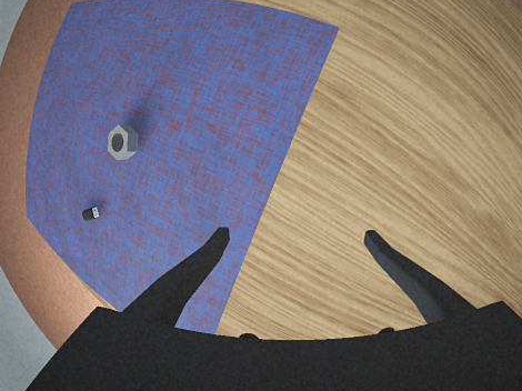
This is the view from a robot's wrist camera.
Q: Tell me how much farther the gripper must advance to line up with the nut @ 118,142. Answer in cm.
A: Close to 9 cm.
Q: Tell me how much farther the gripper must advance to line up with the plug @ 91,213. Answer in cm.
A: Close to 8 cm.
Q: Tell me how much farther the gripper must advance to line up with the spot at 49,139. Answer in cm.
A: Close to 12 cm.
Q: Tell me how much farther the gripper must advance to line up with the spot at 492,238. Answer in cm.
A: Close to 4 cm.
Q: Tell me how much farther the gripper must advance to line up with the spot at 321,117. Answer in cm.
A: Close to 7 cm.
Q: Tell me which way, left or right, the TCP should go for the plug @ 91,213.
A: Looks like left.
